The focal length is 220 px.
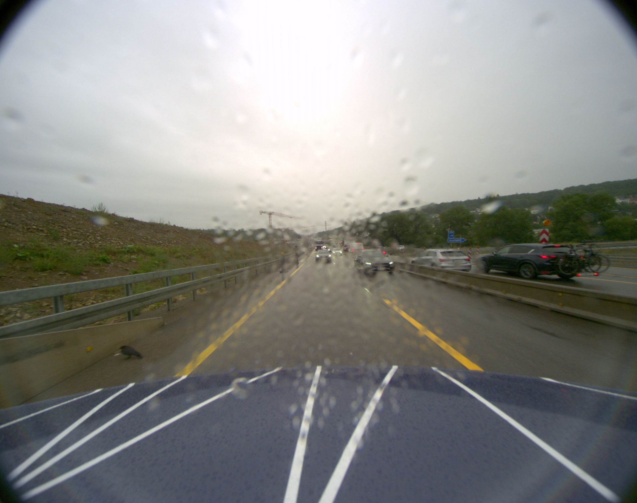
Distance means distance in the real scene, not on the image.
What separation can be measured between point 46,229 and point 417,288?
15.6 meters

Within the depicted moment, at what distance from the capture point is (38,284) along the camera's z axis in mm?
7189

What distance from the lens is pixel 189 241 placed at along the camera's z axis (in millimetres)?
21746

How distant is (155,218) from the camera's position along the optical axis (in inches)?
803

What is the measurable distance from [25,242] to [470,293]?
17.1 m

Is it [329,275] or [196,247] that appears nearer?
[329,275]

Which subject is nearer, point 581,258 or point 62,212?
point 581,258

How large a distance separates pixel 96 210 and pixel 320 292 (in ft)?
52.1

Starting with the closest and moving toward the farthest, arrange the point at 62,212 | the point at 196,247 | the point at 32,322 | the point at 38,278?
1. the point at 32,322
2. the point at 38,278
3. the point at 62,212
4. the point at 196,247

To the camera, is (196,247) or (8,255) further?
(196,247)

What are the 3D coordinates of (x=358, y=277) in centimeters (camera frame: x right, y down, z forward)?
(234, 150, 1301)

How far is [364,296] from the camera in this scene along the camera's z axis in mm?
7846

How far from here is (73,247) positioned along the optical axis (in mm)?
10208

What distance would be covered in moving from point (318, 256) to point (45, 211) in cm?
1993

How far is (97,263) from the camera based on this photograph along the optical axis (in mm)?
9866

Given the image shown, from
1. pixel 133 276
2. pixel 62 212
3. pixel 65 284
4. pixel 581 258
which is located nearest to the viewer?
pixel 65 284

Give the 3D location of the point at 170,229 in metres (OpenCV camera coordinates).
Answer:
(-14.04, -2.08, 21.45)

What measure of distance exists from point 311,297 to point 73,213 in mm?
15690

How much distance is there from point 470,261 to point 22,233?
19373 millimetres

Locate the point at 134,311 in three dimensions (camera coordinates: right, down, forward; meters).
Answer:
(-3.93, 1.27, 4.80)

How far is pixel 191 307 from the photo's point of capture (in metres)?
7.29

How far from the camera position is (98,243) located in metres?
11.8

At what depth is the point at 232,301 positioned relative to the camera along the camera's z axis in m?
7.75
